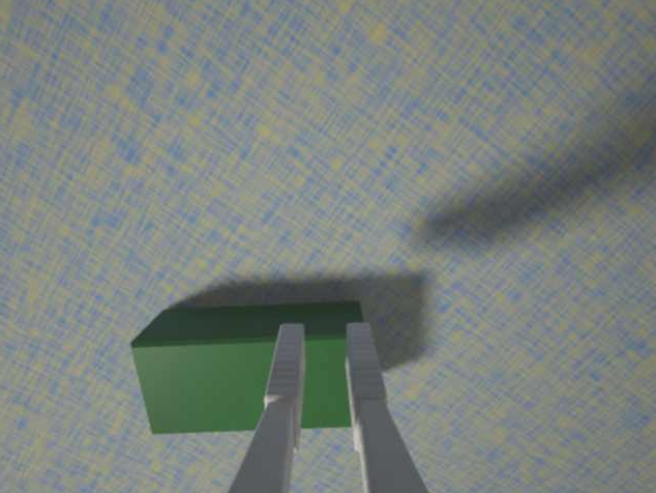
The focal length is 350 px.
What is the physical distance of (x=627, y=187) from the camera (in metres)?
0.143

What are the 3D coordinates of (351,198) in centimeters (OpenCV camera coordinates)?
(1.0, -2.0, 14.5)

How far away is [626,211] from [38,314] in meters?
0.264

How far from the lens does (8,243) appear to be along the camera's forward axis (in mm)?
151

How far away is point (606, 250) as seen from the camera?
0.494 ft

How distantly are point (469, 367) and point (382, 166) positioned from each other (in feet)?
0.346

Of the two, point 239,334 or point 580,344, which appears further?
point 580,344

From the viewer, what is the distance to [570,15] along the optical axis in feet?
0.412

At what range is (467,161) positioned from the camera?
0.140 metres

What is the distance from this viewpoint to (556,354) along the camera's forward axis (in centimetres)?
16.5

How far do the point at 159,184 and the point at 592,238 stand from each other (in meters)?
0.185

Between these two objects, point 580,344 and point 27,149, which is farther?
point 580,344

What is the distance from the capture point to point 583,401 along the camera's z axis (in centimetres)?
17.3

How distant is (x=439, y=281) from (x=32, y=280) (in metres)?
0.183

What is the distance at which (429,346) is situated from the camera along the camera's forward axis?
16.4cm

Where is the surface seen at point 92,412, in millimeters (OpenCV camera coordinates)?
(-120, 84, 176)

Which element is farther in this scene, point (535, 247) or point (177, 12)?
point (535, 247)

